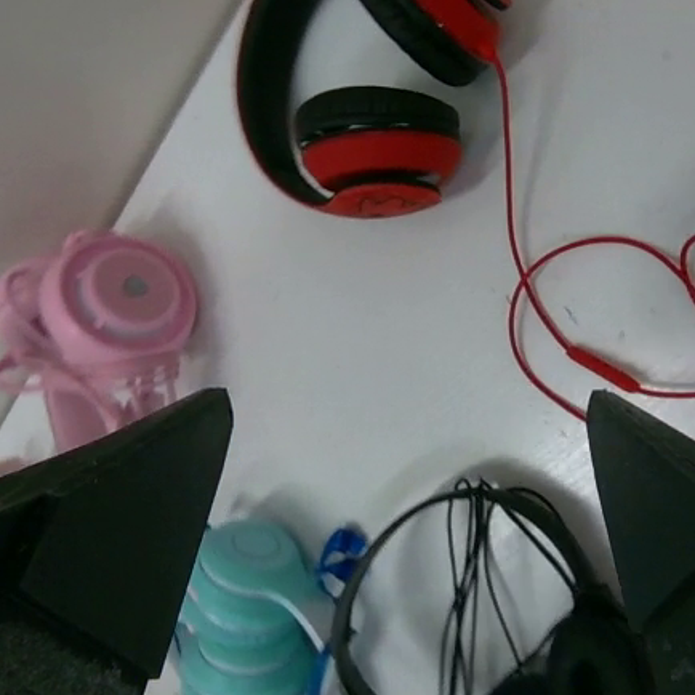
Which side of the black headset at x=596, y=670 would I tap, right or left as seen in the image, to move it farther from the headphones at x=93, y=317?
Left

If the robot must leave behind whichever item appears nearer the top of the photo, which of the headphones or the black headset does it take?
The black headset

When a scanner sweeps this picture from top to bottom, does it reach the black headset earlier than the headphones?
No

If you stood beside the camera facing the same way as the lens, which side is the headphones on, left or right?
Left

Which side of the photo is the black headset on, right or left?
Right

